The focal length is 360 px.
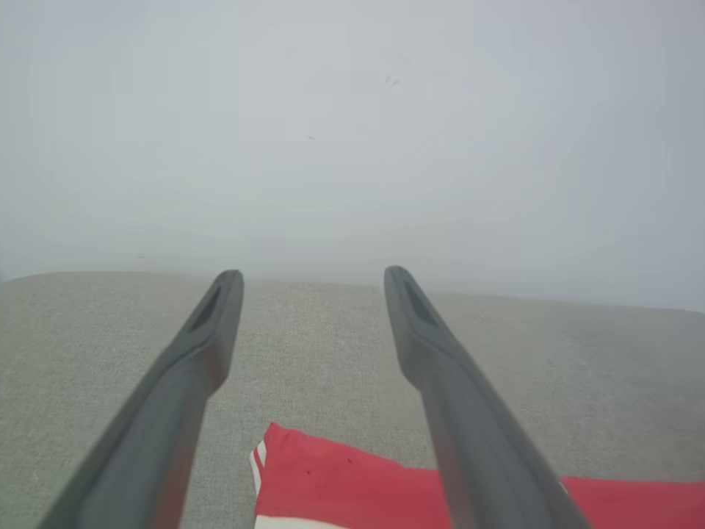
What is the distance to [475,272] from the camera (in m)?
0.691

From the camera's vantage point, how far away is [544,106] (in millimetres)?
556

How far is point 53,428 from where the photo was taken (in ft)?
0.801

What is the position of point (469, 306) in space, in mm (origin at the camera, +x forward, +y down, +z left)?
(484, 54, -152)

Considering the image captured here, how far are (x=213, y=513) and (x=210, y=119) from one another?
48.7 cm

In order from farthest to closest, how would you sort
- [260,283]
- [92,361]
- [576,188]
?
1. [576,188]
2. [260,283]
3. [92,361]

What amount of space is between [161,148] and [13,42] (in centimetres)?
22.8

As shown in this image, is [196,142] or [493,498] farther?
[196,142]

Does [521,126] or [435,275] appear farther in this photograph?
[435,275]

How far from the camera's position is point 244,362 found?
12.88 inches

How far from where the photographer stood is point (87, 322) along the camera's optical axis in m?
0.347

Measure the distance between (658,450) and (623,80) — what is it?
0.523 meters

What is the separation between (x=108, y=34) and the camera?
1.452 feet

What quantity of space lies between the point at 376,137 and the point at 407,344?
513 millimetres

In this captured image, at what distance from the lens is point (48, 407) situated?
0.844 feet

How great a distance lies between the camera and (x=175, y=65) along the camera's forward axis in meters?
0.472

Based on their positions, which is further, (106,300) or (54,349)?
(106,300)

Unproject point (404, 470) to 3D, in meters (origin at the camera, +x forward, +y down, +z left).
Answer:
(0.240, 0.135, -0.033)

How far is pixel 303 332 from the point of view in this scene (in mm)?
380

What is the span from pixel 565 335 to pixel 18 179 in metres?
0.817

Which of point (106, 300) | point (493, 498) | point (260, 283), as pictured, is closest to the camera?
point (493, 498)

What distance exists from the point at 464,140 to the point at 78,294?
1.866 ft

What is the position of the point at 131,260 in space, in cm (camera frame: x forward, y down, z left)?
(61.0, -0.7, 38.9)
